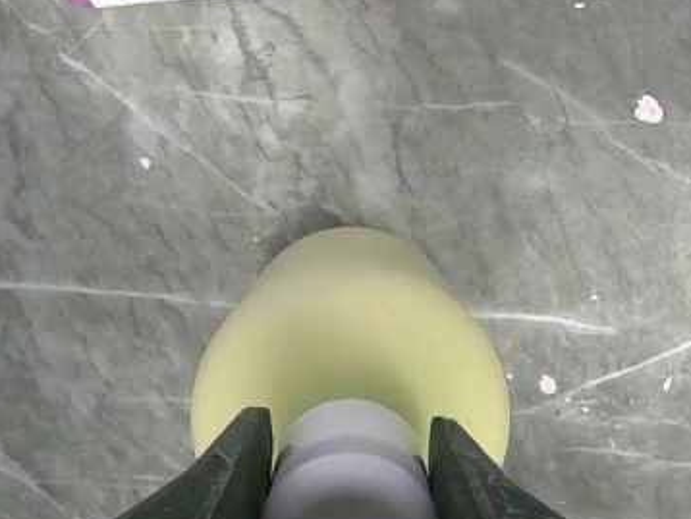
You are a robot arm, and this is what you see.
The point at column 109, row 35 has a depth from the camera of 27 cm.
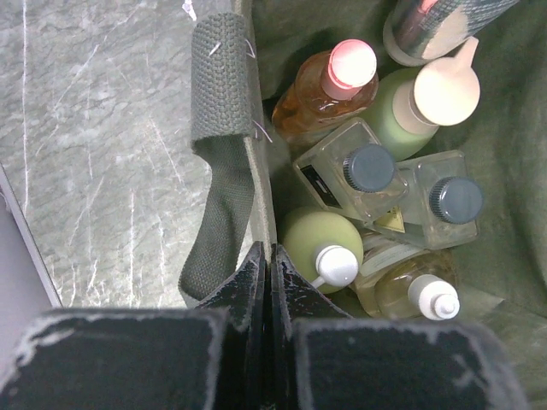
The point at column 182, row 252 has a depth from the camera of 41 cm.
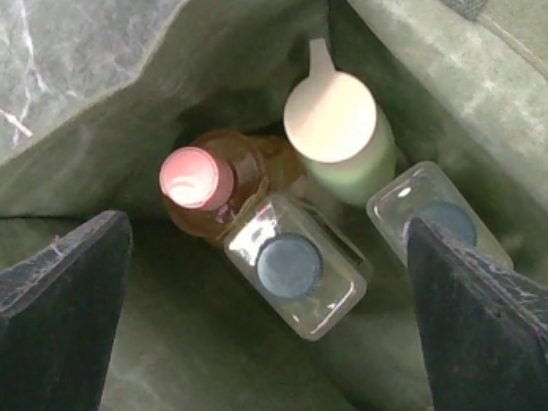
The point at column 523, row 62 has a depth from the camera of 23 cm.
